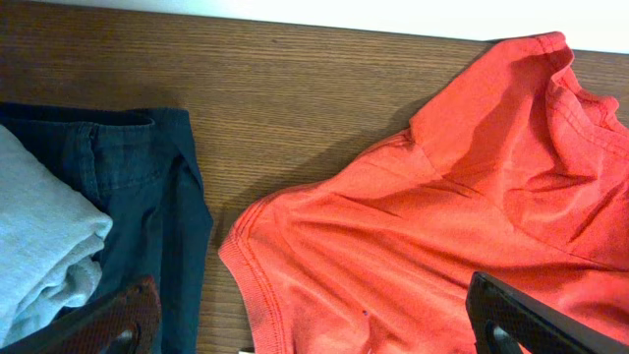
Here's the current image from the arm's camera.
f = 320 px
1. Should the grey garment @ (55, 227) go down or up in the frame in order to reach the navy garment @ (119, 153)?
Up
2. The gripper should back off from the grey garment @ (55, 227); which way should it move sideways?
Right
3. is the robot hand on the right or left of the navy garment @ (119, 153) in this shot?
Right
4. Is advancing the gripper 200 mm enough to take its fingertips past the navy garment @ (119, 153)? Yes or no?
Yes
